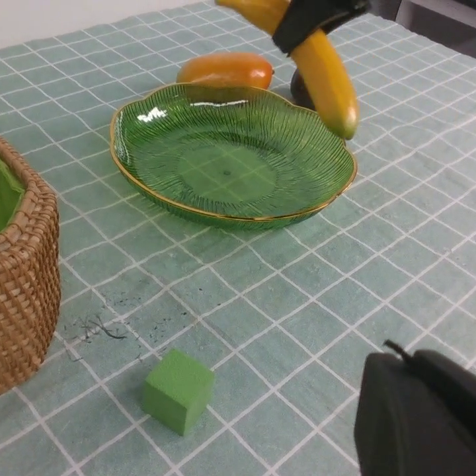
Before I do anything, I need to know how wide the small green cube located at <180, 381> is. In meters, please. 0.045
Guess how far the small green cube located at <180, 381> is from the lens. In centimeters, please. 39.0
